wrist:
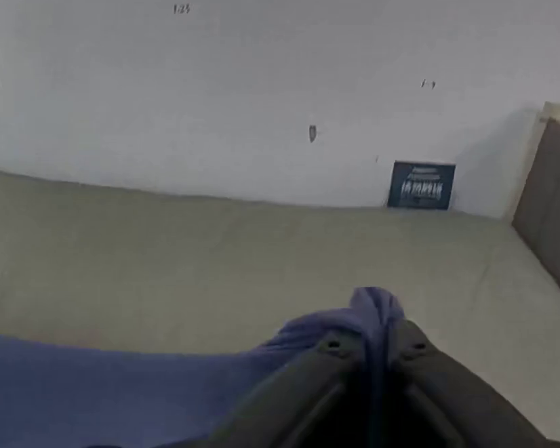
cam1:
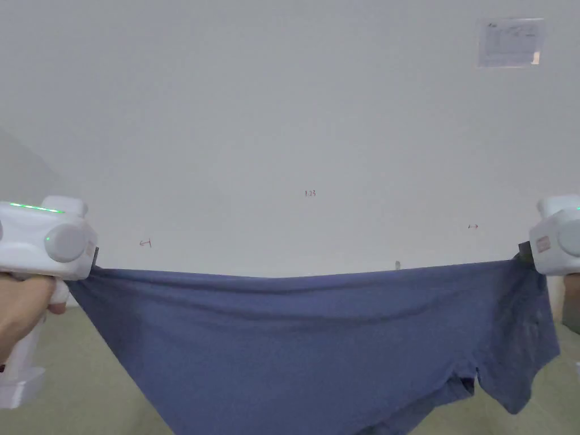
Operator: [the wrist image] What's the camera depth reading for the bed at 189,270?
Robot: About 30.9 inches
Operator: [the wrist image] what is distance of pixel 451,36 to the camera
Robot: About 29.7 inches
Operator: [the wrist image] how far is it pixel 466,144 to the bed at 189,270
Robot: About 29.4 inches
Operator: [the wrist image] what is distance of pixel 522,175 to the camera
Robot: About 34.7 inches
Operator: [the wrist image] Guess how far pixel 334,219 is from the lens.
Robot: About 37.4 inches
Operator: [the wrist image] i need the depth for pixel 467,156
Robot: About 36.6 inches
